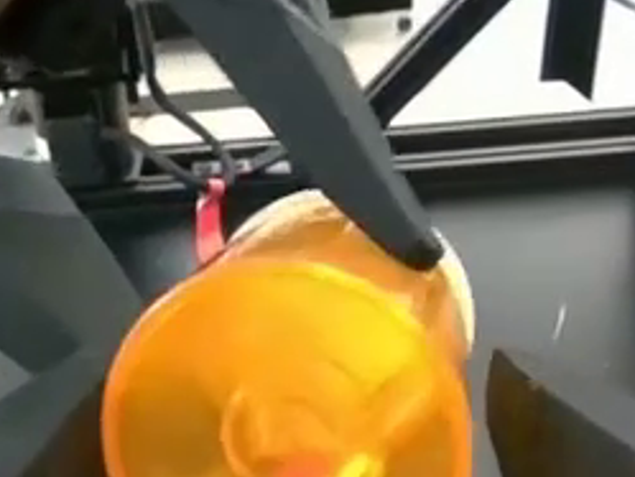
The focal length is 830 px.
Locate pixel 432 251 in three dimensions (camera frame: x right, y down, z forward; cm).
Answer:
(1.4, 0.2, 10.3)

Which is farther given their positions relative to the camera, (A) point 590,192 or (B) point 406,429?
(A) point 590,192

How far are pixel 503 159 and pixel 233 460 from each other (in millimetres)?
442

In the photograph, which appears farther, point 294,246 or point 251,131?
point 251,131

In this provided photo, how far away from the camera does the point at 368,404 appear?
0.083 metres

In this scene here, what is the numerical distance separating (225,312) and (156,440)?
0.015 metres

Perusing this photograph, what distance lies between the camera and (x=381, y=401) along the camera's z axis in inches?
3.26

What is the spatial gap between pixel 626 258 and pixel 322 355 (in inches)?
14.80

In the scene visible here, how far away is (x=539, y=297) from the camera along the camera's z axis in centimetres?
39.8

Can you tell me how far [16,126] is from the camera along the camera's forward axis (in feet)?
1.695

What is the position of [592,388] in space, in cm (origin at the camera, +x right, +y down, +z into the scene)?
(3.0, 1.6, 9.3)

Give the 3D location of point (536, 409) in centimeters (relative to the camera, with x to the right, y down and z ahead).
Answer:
(2.4, 1.9, 9.4)

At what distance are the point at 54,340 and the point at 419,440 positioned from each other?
55 millimetres

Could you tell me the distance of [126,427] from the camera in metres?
0.084

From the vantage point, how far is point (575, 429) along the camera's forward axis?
0.283ft

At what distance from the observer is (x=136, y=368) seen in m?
0.083

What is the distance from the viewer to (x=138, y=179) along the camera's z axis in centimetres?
49.5

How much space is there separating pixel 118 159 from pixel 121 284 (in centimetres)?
36.5

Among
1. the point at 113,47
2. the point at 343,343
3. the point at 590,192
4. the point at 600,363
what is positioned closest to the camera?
the point at 343,343

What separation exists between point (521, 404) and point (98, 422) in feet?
0.158

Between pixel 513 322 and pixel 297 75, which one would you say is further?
pixel 513 322

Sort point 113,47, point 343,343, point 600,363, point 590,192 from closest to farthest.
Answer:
point 343,343 < point 600,363 < point 113,47 < point 590,192

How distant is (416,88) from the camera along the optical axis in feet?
1.566
